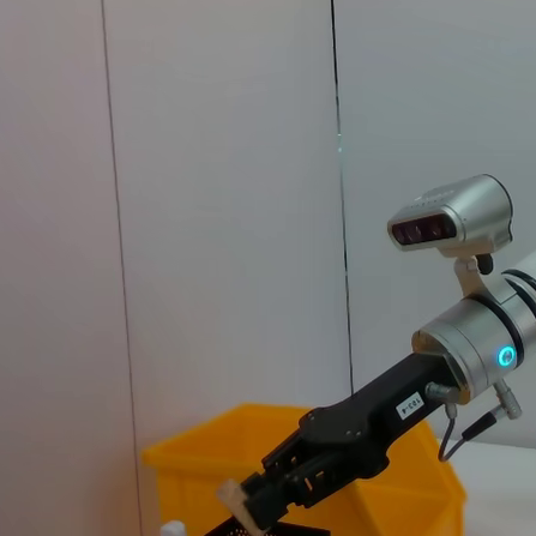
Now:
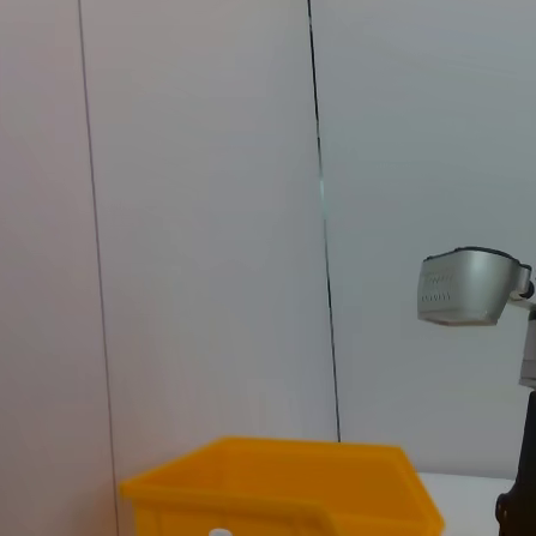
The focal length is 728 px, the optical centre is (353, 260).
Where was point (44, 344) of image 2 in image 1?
[66, 310]
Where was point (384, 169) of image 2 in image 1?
[404, 132]
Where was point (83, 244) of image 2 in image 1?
[104, 207]
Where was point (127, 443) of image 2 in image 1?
[148, 408]
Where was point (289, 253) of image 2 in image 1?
[307, 217]
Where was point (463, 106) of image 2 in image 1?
[488, 68]
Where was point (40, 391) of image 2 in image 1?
[62, 357]
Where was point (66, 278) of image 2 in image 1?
[87, 243]
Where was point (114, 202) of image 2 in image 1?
[134, 164]
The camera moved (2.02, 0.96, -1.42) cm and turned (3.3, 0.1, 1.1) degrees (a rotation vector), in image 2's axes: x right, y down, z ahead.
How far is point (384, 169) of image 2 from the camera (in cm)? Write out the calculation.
In image 1: (404, 132)
Lens distortion: small
Without the rotation = (404, 132) rotated by (-3.3, -0.1, -1.1) degrees = (400, 174)
Disparity in x = 400 − 384 = 16 px
Pixels from centre = 400 − 353 = 47 px
Depth = (focal length × move right − pixels from centre × move ahead) / disparity = (728 × 2.02 − 47 × (-1.42)) / 16 = (1470.56 − (-66.74)) / 16 = 1537.3 / 16 = 96.1 cm
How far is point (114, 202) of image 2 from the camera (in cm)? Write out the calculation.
In image 1: (134, 164)
Lens distortion: small
Without the rotation = (134, 164) rotated by (-3.3, -0.1, -1.1) degrees = (132, 211)
Disparity in x = 132 − 114 = 18 px
Pixels from centre = 132 − 353 = -221 px
Depth = (focal length × move right − pixels from centre × move ahead) / disparity = (728 × 2.02 − (-221) × (-1.42)) / 18 = (1470.56 − 313.82) / 18 = 1156.74 / 18 = 64.3 cm
